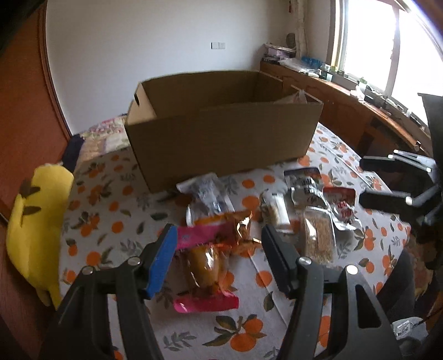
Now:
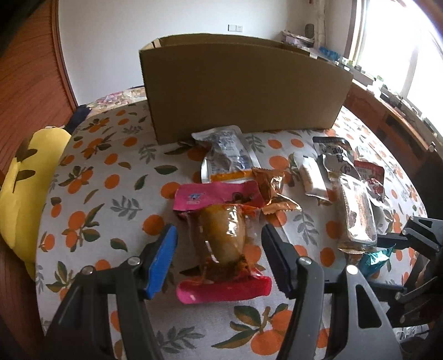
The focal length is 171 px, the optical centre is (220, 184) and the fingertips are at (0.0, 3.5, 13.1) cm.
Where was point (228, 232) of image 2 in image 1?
[205, 267]
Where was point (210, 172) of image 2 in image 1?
[193, 218]
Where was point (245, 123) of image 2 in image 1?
[221, 168]
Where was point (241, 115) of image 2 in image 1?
[218, 162]
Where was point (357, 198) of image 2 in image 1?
[319, 227]
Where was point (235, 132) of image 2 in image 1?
[212, 179]
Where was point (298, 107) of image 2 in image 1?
[268, 147]
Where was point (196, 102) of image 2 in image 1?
[177, 160]
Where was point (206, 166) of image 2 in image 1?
[190, 213]
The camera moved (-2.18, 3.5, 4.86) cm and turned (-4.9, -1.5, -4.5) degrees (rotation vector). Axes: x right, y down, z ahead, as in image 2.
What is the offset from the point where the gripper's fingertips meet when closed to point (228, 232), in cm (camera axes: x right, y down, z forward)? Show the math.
Same point in image 1: (205, 267)
Lens distortion: too large to triangulate
Depth by eye ≈ 10.9 cm
Right of the camera = (x - centre x) × depth / focal length = (228 - 220) × 10.9 / 171 = 0.5 cm
Down from the camera = (y - centre y) × depth / focal length = (232 - 184) × 10.9 / 171 = 3.1 cm
Offset = (right, down, depth) - fingertips = (0.5, 3.1, 10.9) - (0.0, 3.5, 13.1) = (0.5, -0.4, -2.2) cm
Between the fingers? yes
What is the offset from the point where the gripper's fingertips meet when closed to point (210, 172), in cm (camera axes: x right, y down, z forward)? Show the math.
Same point in image 1: (193, 218)
Lens distortion: small
With the camera's turn undone = (193, 218) rotated by (4.9, 1.5, 4.5) degrees = (196, 201)
Parallax in y = 201 - 172 = 29 px
Pixels from centre = 201 - 184 = 17 px
Depth = (focal length × move down - pixels from centre × move ahead) / parallax = (171 × 3.5 - 17 × 4.86) / 29 = (598.5 - 82.62) / 29 = 515.88 / 29 = 17.8 cm
Right of the camera = (x - centre x) × depth / focal length = (210 - 220) × 17.8 / 171 = -1.0 cm
Down from the camera = (y - centre y) × depth / focal length = (172 - 184) × 17.8 / 171 = -1.2 cm
Offset = (right, down, depth) - fingertips = (-1.0, -1.2, 17.8) - (0.0, 3.5, 13.1) = (-1.0, -4.7, 4.7) cm
Between the fingers? no
